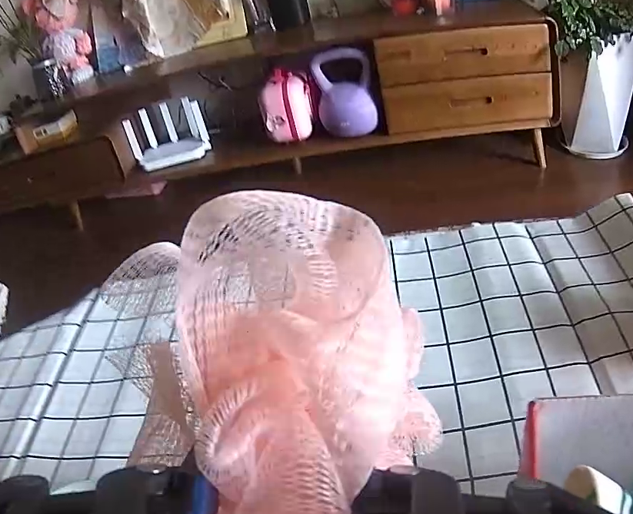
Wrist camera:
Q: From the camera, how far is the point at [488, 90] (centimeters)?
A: Somewhere near 152.5 centimeters.
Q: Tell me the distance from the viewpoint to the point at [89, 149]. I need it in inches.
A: Maybe 67.2 inches.
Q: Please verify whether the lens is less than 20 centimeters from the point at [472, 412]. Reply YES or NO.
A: NO
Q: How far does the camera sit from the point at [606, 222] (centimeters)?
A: The camera is 55.8 centimeters from the point at [606, 222].
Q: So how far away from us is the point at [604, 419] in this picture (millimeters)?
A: It's 277 millimeters away.
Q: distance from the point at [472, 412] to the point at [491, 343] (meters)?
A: About 0.078 meters, straight-line.
